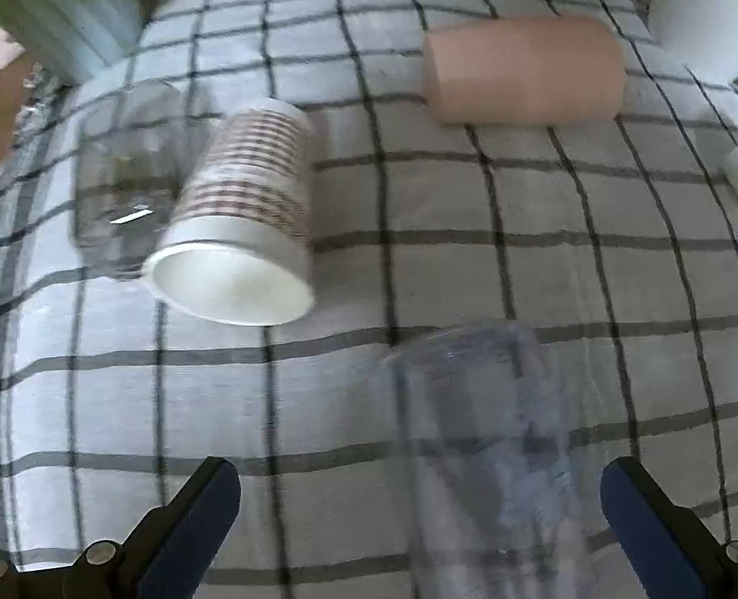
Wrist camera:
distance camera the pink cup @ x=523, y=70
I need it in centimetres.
20.5
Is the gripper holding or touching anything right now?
No, the gripper's jaws are open and don't appear to be holding anything.
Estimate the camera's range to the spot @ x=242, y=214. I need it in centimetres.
15.9
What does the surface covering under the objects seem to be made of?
Woven fabric
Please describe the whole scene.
Several cup-like objects lie on a pale cloth with dark grid lines, including a patterned paper cup, a pinkish-orange one and clear see-through ones. Parts of other objects show at the top corners. The two dark fingers of an open gripper reach in from the bottom corners.
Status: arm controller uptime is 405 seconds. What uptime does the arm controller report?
The arm controller reports an uptime of 405 seconds.
